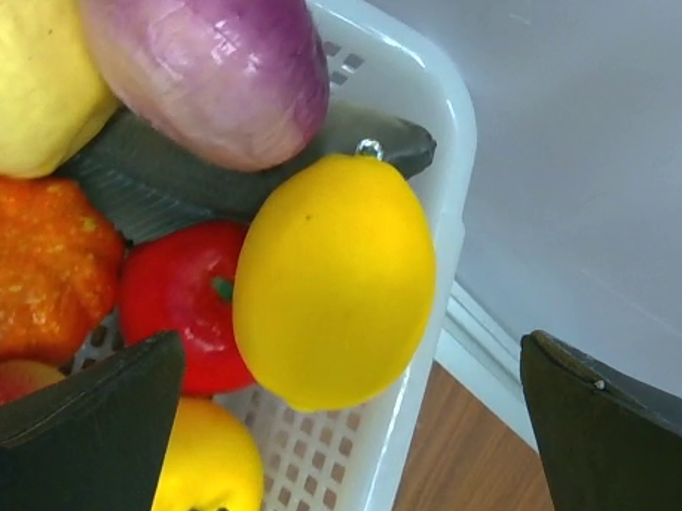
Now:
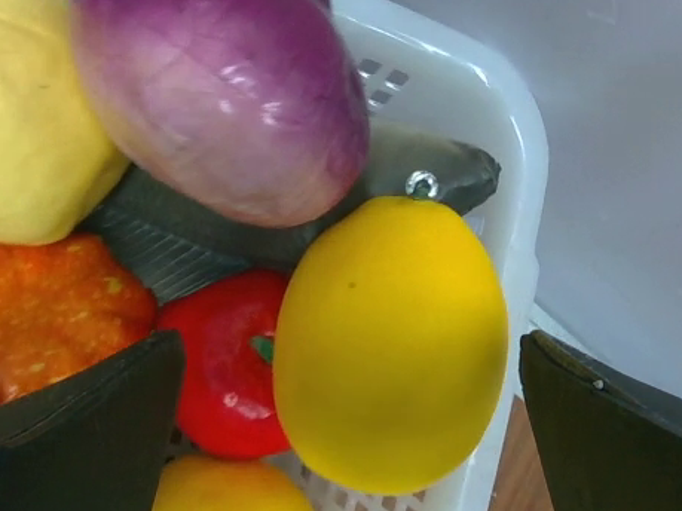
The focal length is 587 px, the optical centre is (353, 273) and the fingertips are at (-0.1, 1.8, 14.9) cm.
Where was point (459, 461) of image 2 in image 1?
[390, 380]
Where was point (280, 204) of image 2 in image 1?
[252, 142]
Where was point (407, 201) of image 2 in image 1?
[357, 157]
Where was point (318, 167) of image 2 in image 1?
[287, 114]
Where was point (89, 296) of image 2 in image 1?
[66, 231]
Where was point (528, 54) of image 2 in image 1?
[464, 49]
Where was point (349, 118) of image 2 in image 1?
[314, 78]
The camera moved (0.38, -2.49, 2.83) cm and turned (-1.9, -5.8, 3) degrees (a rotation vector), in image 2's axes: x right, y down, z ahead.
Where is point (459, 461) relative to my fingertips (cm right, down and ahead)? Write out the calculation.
Match in image 1: (390, 380)
Lens distortion: small
With the camera's turn undone = (390, 380) rotated by (1.9, 5.8, -3) degrees = (455, 358)
Shift in y = 358 - 461 = -103 px
Pixels from centre = 358 - 273 = 85 px
Depth = (focal length × move down - pixels from centre × move ahead) / shift = (587 × (-2.49) - 85 × 2.83) / (-103) = (-1461.63 - 240.55) / (-103) = -1702.18 / (-103) = 16.5 cm
Right of the camera = (x - centre x) × depth / focal length = (459 - 353) × 16.5 / 587 = 3.0 cm
Down from the camera = (y - centre y) × depth / focal length = (461 - 273) × 16.5 / 587 = 5.3 cm
From the fingertips = (right, down, depth) - fingertips = (3.0, 5.3, 16.5) - (-0.1, 1.8, 14.9) = (3.1, 3.5, 1.6) cm
Would the fingertips close on that exact spot? no
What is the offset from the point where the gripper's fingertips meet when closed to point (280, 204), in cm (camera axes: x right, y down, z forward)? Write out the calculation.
Match in image 1: (252, 142)
Lens distortion: small
With the camera's turn undone = (252, 142) rotated by (1.9, 5.8, -3) degrees = (305, 127)
Shift in y = 127 - 204 = -77 px
Pixels from centre = 127 - 273 = -146 px
Depth = (focal length × move down - pixels from centre × move ahead) / shift = (587 × (-2.49) - (-146) × 2.83) / (-77) = (-1461.63 - (-413.18)) / (-77) = -1048.45 / (-77) = 13.6 cm
Right of the camera = (x - centre x) × depth / focal length = (280 - 353) × 13.6 / 587 = -1.7 cm
Down from the camera = (y - centre y) × depth / focal length = (204 - 273) × 13.6 / 587 = -1.6 cm
From the fingertips = (right, down, depth) - fingertips = (-1.7, -1.6, 13.6) - (-0.1, 1.8, 14.9) = (-1.6, -3.4, -1.3) cm
Would the fingertips close on that exact spot? no
